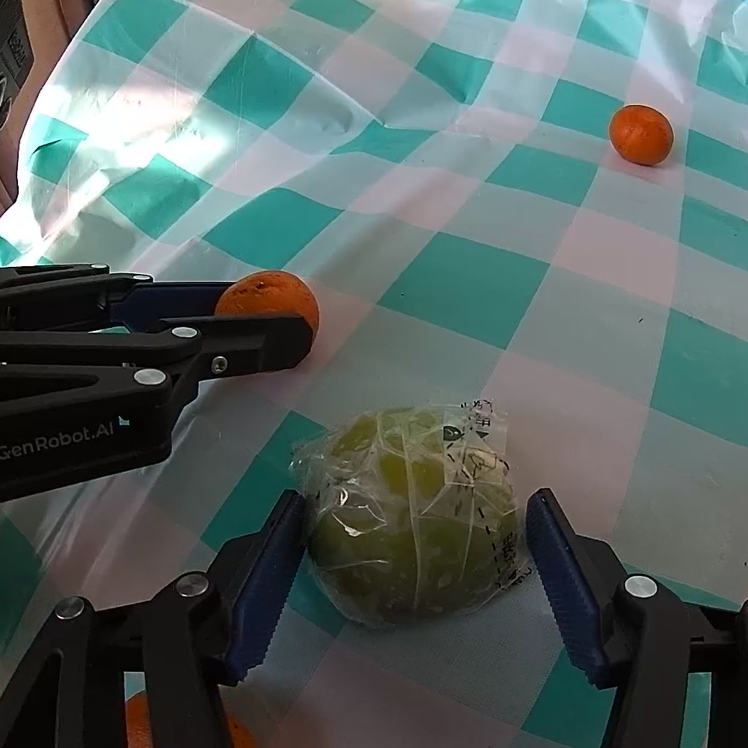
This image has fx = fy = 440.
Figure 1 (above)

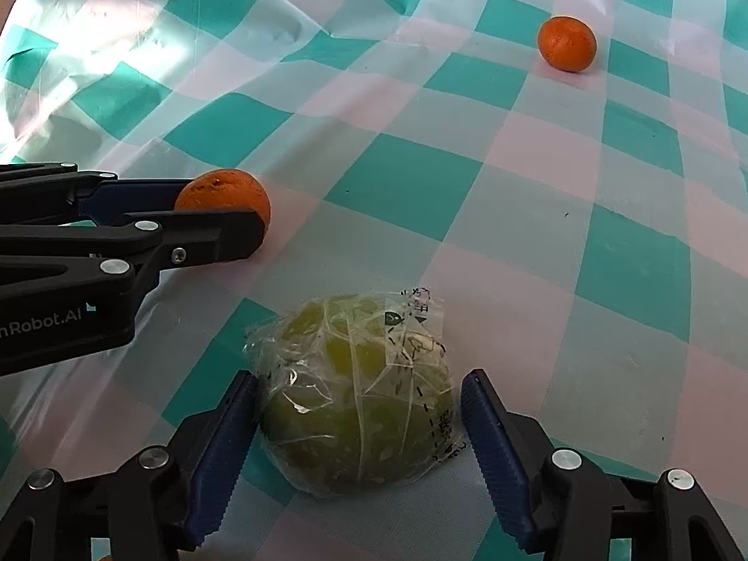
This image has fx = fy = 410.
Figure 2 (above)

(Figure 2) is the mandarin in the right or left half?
Right.
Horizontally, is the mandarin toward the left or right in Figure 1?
Right.
